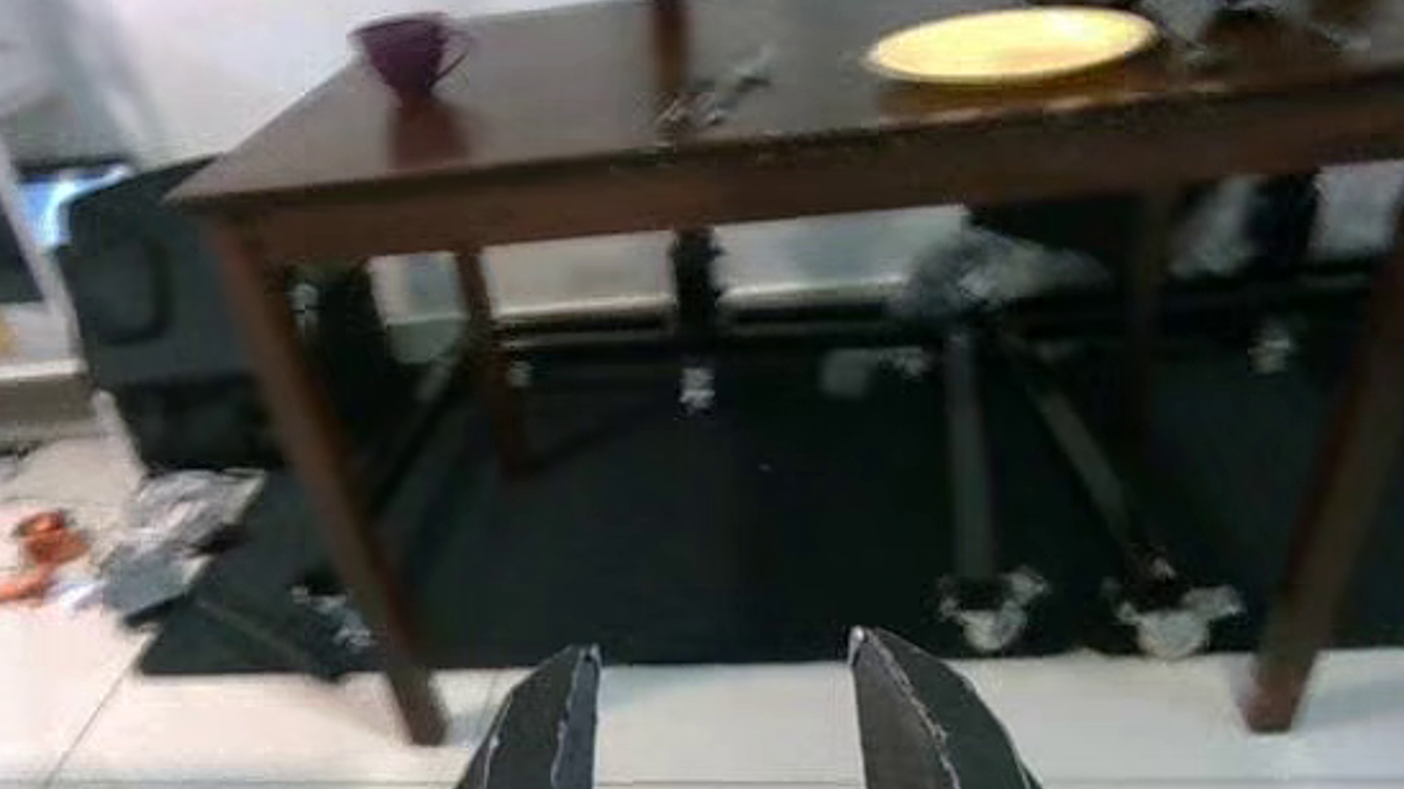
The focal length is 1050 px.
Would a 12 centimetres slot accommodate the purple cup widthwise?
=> yes
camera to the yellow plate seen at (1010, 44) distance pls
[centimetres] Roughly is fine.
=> 80 centimetres
